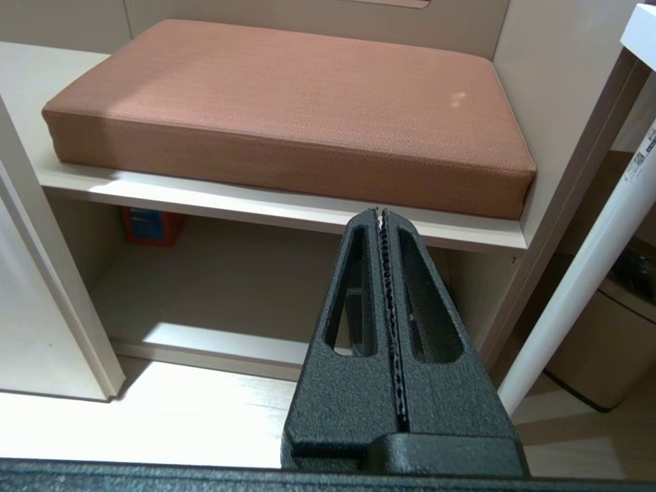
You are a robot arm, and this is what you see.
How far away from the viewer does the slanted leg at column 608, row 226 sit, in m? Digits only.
0.466
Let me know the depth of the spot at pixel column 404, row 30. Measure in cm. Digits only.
89.7
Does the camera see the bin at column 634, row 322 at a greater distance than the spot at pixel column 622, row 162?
yes
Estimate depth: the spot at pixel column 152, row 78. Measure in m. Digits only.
0.685
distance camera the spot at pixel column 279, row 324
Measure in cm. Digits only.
91.0
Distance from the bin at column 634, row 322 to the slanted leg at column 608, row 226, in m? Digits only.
0.389
